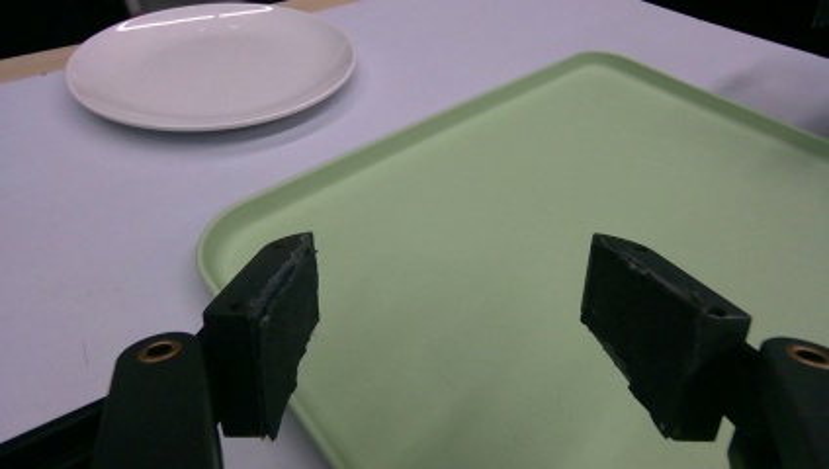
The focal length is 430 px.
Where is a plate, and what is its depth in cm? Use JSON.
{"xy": [210, 63], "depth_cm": 34.7}
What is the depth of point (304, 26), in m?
0.38
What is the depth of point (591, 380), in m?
0.18
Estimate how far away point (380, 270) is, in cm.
21.4
